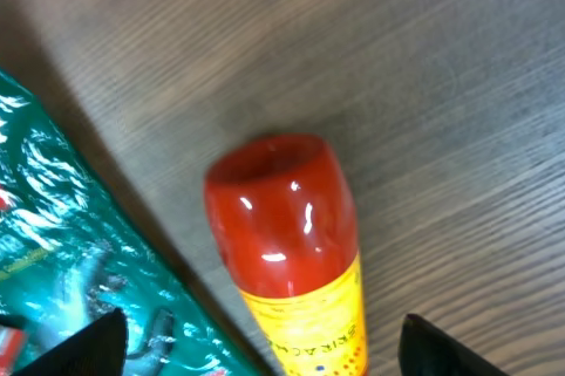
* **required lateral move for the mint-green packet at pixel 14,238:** left
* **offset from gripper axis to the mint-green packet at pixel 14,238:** 12.7 centimeters to the left, then 3.0 centimeters down
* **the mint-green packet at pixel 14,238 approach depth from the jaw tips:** 9.3 centimeters
